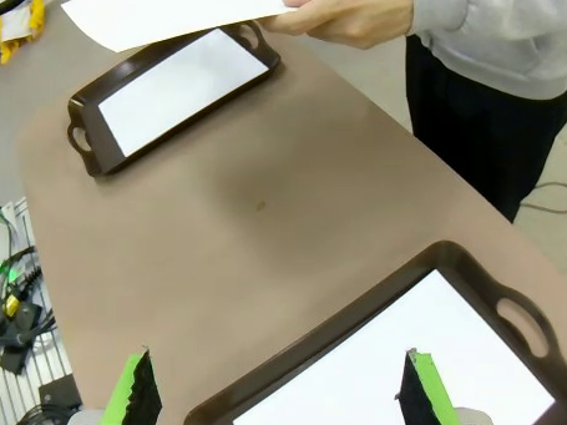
Are the camera and pixel (177, 94) more than 180 cm apart? Write 1 for yes and 0 for no. Answer: 0
What's the camera's distance to pixel (202, 396) in centimetres? Answer: Looks like 50.9 cm.
So how far is pixel (77, 239) from pixel (177, 94) in centimetres? Answer: Straight line: 32.2 cm.
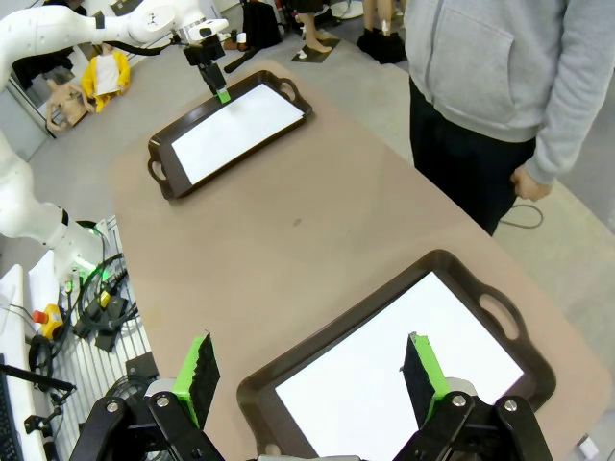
Are the camera and pixel (320, 124) more than 60 cm apart? Write 1 for yes and 0 for no. Answer: 1
What's the camera's distance to pixel (231, 294) in centimetres? Answer: Looks like 59.3 cm.
So how far is pixel (320, 124) from pixel (231, 294) in centimetres? Answer: Straight line: 42.0 cm.
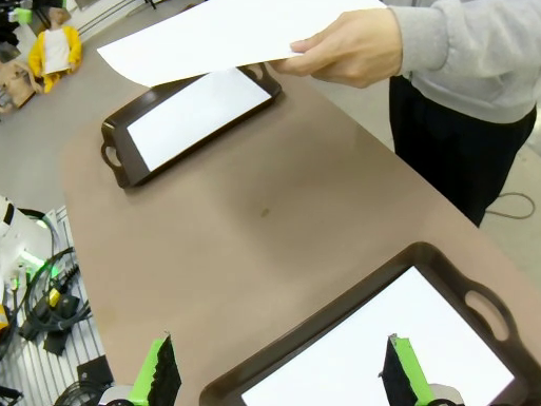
Are the camera and pixel (80, 281) more than 59 cm apart? Write 1 for yes and 0 for no. Answer: 1
What's the camera's distance to pixel (75, 216) in centimetres? Answer: Looks like 76.8 cm.
So how far is pixel (502, 238) from pixel (118, 324) in centimetres? Answer: Straight line: 143.1 cm.
